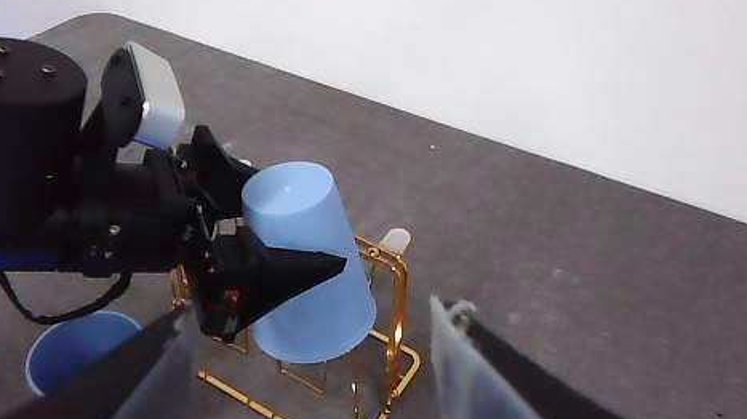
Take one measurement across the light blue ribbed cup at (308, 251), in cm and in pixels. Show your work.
Physical size ≈ 12.8 cm
Edge pixels: (301, 163), (318, 362)
Size in the image = √((318 - 301)² + (362 - 163)²) = 200 px
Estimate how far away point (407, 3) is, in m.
0.884
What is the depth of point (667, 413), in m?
0.611
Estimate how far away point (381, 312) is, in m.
0.690
